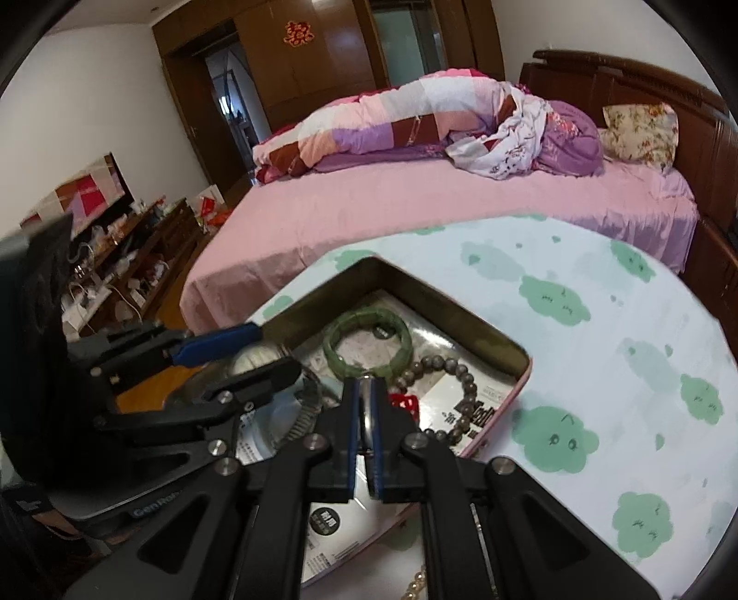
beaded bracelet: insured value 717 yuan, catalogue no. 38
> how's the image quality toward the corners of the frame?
The corners are dark and cut off by the wide-angle lens's round edge.
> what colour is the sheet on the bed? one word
Pink
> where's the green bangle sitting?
inside the open metal tin
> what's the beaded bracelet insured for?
717 yuan
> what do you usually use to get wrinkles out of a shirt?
an iron
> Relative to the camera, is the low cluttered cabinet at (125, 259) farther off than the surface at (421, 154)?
Yes
